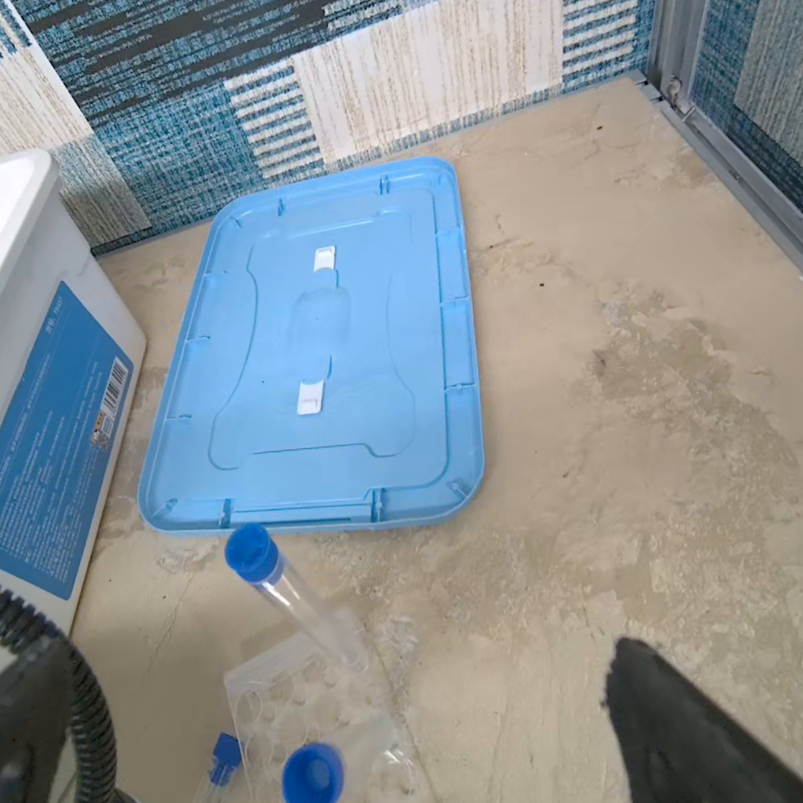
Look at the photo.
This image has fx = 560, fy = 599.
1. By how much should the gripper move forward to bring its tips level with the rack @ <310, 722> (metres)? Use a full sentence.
For the fingertips to be even with the rack @ <310, 722>, the arm must advance 0.124 metres.
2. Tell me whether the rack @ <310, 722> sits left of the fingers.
Yes.
